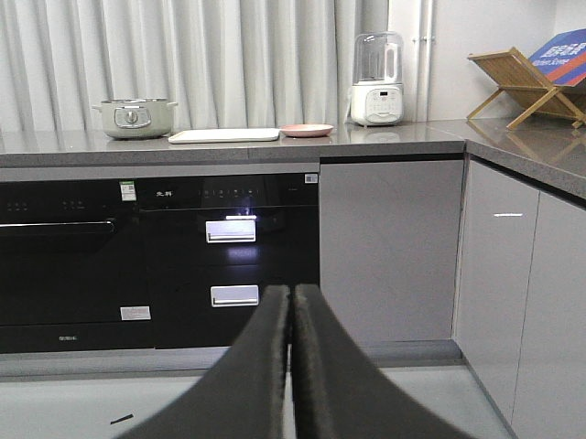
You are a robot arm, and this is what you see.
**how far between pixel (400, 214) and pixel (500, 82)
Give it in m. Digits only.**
0.84

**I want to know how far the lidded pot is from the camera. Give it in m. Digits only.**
1.61

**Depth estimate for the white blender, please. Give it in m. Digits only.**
1.84

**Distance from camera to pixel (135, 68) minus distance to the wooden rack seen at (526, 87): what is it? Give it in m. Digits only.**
0.34

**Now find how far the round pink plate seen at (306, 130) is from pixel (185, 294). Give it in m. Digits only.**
0.70

